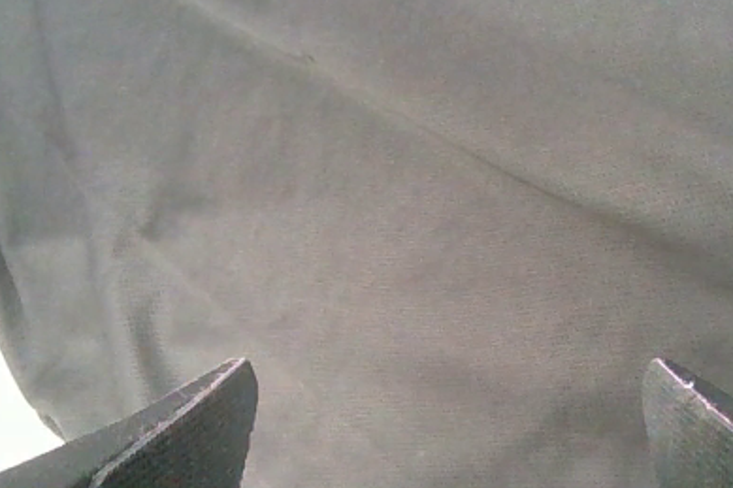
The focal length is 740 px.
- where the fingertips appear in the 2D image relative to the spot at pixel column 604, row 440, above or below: Above.
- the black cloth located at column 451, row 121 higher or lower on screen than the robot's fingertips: Higher.
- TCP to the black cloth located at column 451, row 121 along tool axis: 0.097 m.
